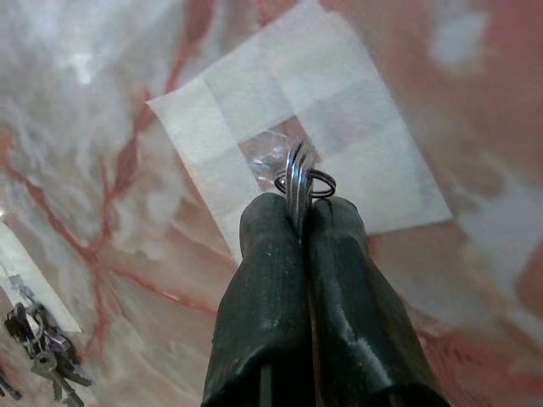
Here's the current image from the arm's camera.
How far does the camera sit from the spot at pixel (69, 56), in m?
0.176 meters
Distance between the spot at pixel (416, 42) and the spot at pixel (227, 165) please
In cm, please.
9.2 centimeters
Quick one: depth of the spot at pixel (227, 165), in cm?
16.0 centimeters
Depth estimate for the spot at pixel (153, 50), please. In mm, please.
154 millimeters
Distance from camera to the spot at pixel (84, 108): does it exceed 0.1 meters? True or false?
true
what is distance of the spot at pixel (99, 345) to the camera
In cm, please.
28.4 centimeters
